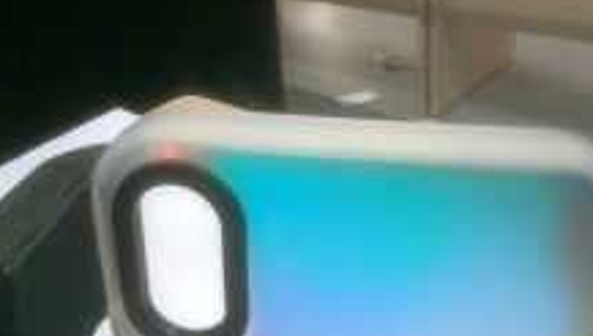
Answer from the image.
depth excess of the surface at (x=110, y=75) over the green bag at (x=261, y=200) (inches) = green bag not visible
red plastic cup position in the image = can't see any red plastic cup
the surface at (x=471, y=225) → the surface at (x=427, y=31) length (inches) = 70.3
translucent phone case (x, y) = (x=370, y=301)
